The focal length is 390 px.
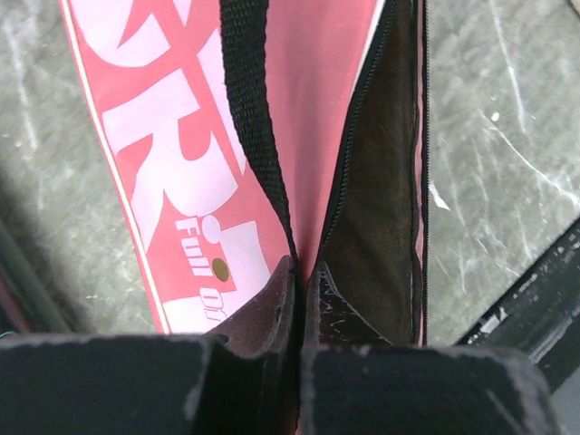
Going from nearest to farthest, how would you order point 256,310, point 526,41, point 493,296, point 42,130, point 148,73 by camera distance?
point 256,310 → point 148,73 → point 42,130 → point 526,41 → point 493,296

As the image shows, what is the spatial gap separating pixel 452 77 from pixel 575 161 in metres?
0.148

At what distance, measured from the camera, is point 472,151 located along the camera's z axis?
329mm

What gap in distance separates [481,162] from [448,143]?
0.122 feet

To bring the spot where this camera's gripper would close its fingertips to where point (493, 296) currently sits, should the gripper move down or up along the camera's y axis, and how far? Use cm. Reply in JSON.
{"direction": "down", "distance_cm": 5.7}

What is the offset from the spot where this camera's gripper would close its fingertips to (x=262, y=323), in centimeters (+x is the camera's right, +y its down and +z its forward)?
(-1.3, 0.5, -6.3)

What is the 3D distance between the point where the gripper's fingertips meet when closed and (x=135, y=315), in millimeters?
223

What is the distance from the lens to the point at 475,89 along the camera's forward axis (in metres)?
0.319

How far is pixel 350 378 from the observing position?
3.2 centimetres

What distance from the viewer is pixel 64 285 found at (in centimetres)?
31.1

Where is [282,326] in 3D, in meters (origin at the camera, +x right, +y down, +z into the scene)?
(-0.001, 0.023, 0.084)

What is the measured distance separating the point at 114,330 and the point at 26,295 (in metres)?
0.069

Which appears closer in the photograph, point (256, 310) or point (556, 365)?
point (256, 310)

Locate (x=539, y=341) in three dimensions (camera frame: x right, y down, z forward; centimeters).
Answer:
(25.0, 12.4, 36.7)

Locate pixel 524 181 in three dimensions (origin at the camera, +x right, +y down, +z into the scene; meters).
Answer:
(0.214, -0.033, 0.339)

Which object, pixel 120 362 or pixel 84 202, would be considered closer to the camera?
pixel 120 362

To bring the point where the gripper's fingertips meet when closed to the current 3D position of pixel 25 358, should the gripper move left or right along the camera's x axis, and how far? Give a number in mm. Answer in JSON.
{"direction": "left", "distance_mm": 30}

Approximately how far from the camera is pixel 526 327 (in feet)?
1.194

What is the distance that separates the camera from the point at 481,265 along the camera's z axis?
1.144 ft

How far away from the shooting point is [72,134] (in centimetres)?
29.3

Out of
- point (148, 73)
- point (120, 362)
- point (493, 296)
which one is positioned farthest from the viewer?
point (493, 296)

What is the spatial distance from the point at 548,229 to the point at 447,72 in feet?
0.589

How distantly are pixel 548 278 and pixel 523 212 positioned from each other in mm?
75

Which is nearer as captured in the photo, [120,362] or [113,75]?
[120,362]

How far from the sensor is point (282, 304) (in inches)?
3.83

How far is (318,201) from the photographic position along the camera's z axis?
0.432 feet

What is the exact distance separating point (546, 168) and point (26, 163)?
1.396 ft
